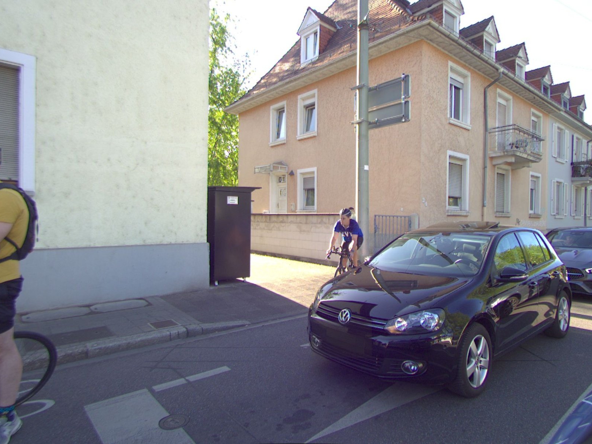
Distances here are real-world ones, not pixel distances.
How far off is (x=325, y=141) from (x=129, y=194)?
10.5 meters

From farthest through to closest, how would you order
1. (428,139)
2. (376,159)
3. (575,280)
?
(376,159) > (428,139) > (575,280)

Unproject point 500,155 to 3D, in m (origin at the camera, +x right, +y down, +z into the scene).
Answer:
(8.64, -2.72, 15.41)

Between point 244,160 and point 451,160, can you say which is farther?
point 244,160

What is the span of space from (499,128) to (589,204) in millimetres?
15627

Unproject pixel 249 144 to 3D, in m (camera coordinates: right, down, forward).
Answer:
(-2.56, -4.09, 20.12)

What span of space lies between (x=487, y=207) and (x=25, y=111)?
15229 millimetres

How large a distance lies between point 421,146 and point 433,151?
657mm

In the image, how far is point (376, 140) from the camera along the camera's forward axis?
1346cm

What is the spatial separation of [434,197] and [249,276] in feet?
24.6

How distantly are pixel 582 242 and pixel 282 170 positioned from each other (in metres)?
12.4

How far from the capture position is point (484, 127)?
586 inches

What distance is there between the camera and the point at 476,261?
442cm

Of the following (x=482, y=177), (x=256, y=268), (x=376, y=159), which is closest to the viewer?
(x=256, y=268)

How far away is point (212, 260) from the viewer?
7.47m

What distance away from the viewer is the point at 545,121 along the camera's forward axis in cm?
1951

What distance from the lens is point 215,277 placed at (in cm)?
736

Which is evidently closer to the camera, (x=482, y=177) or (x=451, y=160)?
(x=451, y=160)

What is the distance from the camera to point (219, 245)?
743cm

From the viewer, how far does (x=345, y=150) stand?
577 inches

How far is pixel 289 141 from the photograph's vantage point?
1733 cm

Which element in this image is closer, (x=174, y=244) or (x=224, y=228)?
(x=174, y=244)

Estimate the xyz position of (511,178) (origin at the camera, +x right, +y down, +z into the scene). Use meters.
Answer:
(9.94, -1.94, 16.85)
